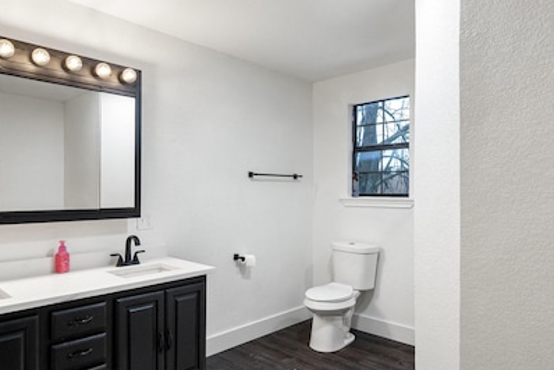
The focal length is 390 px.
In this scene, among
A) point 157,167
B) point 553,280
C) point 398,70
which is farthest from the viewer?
point 398,70

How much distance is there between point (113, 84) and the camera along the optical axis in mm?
2414

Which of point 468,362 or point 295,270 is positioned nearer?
point 468,362

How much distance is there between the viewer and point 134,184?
8.21 ft

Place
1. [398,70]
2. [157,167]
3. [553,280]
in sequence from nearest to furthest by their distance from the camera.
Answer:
[553,280] < [157,167] < [398,70]

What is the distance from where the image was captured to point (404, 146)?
3533mm

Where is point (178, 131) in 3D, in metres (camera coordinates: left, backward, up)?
(0.73, -2.85, 0.39)

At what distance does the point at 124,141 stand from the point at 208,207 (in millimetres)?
854

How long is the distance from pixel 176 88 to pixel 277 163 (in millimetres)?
1204

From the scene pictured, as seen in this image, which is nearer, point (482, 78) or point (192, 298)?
point (482, 78)

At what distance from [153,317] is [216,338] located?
3.50 ft

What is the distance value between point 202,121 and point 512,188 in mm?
2122

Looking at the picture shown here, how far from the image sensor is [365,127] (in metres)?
3.80

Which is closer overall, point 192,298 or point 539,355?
point 539,355

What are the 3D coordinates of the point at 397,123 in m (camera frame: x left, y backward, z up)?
(-1.05, -3.58, 0.54)

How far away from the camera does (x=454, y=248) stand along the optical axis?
173 cm

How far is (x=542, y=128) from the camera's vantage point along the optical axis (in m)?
1.55

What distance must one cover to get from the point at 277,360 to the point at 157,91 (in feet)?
7.17

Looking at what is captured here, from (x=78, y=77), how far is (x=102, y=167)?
1.78 feet

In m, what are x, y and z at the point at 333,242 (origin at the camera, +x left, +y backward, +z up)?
(-0.51, -3.68, -0.55)

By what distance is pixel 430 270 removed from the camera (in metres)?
1.93

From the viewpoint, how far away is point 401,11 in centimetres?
253

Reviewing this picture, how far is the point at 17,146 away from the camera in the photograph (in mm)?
2023
